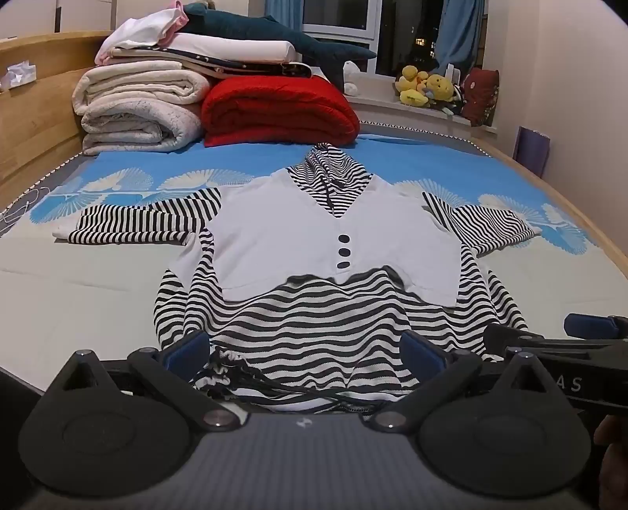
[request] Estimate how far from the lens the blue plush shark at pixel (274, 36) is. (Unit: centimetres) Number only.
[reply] 93.9
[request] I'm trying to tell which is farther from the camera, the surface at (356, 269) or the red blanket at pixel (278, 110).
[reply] red blanket at pixel (278, 110)
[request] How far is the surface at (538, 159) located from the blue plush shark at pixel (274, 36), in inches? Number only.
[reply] 59.2
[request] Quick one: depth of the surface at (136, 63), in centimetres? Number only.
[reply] 81.3
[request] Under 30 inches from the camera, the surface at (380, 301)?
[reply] Yes
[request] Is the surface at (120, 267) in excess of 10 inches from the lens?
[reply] Yes
